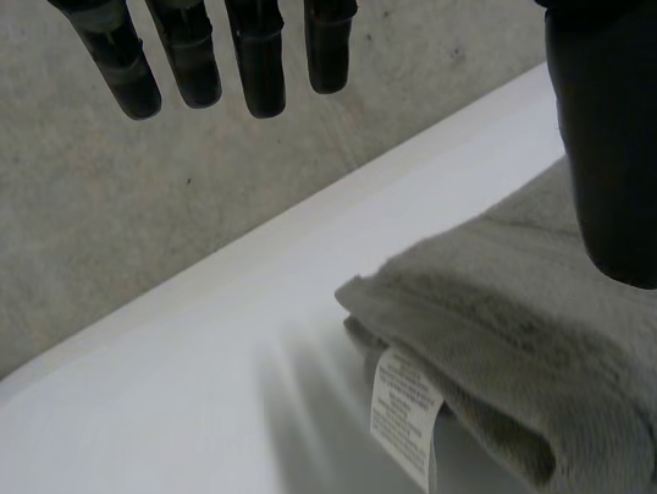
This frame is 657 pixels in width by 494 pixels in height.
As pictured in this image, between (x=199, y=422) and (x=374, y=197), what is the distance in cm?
30.3

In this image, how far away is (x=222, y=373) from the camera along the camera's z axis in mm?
315

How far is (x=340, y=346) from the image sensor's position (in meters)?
0.273

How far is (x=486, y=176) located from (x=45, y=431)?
410mm

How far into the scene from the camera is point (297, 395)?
0.251 m

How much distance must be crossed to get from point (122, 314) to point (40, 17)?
36.2 cm

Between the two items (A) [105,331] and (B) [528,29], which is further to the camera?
(B) [528,29]

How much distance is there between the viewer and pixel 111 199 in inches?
24.52

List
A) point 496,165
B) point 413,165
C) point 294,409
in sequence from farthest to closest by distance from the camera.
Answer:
point 413,165
point 496,165
point 294,409

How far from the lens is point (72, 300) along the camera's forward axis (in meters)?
0.639

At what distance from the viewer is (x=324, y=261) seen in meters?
0.409

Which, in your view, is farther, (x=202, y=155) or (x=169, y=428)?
(x=202, y=155)

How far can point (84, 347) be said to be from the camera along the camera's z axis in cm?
54.8

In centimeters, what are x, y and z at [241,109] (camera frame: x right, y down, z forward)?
(-11.5, -18.2, 63.6)

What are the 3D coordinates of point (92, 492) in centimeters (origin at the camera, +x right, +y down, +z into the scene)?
(-13.2, 13.7, 27.1)

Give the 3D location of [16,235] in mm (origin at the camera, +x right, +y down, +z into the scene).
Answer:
(-389, -15, 605)

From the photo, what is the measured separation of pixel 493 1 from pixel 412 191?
413mm

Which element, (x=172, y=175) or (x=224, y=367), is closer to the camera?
(x=224, y=367)

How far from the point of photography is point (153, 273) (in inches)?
25.83

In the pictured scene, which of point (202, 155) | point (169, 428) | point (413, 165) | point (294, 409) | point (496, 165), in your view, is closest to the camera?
point (294, 409)

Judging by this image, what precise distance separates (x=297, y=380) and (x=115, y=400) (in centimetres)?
17.8

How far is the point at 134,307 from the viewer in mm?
607

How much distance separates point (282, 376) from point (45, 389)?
0.335m
